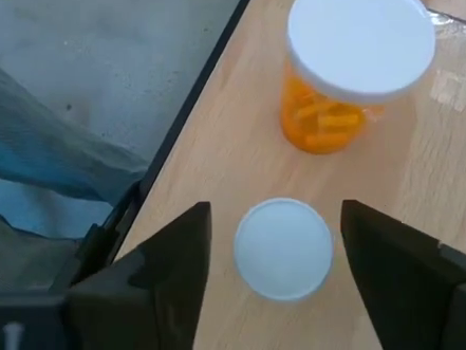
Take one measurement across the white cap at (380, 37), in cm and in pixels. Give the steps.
Physical size ≈ 4.5 cm
Endpoints: (287, 37), (434, 37)
Size in the image = 434 - 287 = 147 px
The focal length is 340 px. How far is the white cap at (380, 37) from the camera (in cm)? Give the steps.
Depth = focal length · physical size / size in the image = 340 · 4.5 / 147 = 10.4 cm
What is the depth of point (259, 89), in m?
0.174
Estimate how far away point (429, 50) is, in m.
0.102
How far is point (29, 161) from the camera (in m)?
0.531
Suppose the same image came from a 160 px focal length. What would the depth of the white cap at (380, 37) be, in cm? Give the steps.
Depth = focal length · physical size / size in the image = 160 · 4.5 / 147 = 4.9 cm
